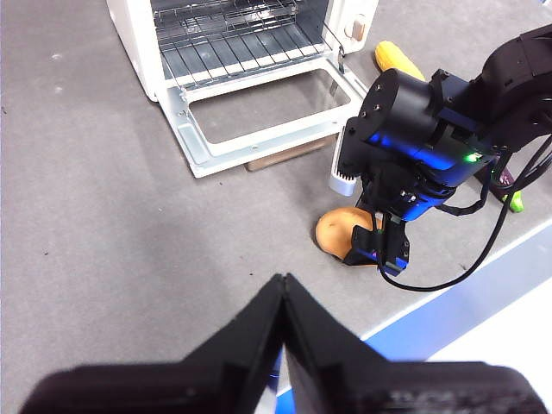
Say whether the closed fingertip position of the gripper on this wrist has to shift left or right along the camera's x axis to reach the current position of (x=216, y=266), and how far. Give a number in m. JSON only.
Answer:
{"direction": "left", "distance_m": 0.079}

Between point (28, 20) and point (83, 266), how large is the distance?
1.558 ft

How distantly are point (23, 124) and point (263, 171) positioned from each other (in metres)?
0.334

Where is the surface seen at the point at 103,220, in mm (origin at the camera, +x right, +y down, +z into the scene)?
(-216, 16, 477)

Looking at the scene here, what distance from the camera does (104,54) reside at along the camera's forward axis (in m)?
0.625

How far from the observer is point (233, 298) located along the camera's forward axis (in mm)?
443

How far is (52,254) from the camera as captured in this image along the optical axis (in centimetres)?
44.9

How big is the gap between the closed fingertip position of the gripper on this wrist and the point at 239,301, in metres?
0.333

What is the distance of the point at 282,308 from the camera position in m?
0.109

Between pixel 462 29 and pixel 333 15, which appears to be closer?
pixel 333 15

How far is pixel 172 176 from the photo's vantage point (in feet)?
1.708

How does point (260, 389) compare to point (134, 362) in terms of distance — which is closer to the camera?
point (260, 389)

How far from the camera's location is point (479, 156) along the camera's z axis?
1.038 ft

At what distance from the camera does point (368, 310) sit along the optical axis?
1.486 feet

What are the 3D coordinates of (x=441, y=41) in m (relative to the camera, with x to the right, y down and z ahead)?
(0.294, -0.307, 0.729)

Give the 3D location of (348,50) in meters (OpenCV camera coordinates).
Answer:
(0.108, -0.260, 0.650)

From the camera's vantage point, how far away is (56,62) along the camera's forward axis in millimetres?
606

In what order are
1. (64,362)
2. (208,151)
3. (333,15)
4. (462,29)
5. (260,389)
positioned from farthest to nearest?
(462,29), (333,15), (208,151), (64,362), (260,389)

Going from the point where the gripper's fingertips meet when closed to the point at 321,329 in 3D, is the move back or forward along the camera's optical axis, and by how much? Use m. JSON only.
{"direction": "back", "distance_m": 0.032}

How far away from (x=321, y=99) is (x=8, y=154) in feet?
1.458

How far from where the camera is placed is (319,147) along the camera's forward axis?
1.838 ft

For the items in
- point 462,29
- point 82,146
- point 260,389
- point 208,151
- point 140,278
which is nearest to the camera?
point 260,389

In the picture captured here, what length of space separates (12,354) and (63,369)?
2.14 inches

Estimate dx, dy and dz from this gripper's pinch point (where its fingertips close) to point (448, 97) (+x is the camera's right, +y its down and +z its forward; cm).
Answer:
(12.5, -11.3, 17.5)

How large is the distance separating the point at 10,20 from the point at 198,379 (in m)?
0.809

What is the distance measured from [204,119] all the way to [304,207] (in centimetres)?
20.3

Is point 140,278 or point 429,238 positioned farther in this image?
point 429,238
